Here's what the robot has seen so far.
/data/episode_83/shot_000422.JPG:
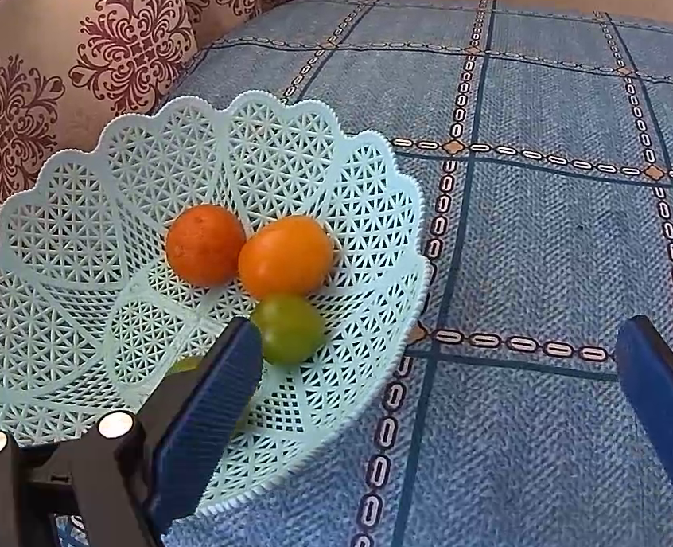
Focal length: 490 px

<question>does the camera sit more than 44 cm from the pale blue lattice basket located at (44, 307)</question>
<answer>nope</answer>
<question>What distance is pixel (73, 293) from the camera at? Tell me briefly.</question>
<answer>Its depth is about 23.1 cm.</answer>
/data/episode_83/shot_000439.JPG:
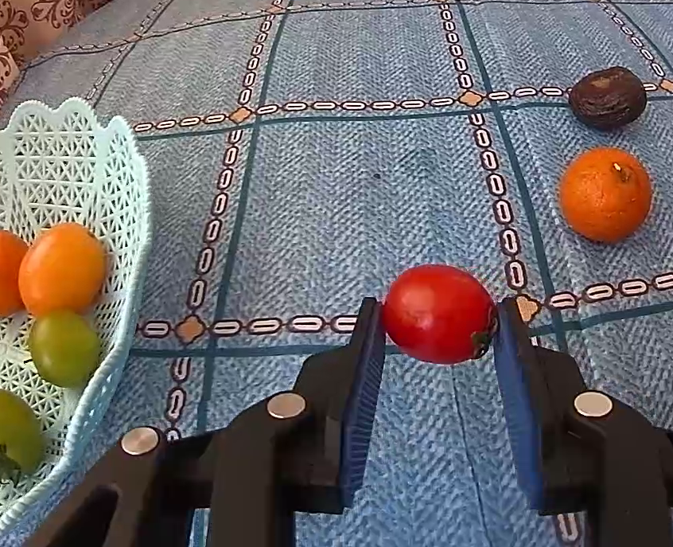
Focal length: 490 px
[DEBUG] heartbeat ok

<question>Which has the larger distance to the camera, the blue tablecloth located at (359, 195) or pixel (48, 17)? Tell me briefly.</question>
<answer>It would be pixel (48, 17).</answer>
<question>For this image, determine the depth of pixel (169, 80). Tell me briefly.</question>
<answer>Around 29.0 cm.</answer>
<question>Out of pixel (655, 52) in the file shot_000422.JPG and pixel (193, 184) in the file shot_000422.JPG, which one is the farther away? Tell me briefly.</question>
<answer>Pixel (655, 52) in the file shot_000422.JPG is farther.</answer>
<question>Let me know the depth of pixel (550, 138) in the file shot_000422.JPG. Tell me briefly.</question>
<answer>It's about 27.4 cm away.</answer>
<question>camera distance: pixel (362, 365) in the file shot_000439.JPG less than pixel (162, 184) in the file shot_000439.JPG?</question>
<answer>yep</answer>
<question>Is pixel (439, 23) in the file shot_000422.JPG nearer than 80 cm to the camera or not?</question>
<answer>yep</answer>
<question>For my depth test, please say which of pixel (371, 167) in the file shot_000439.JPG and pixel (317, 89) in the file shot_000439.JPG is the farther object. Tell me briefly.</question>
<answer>Pixel (317, 89) in the file shot_000439.JPG, by depth.</answer>
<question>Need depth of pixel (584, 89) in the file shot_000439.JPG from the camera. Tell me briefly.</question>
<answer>Roughly 21.0 cm.</answer>
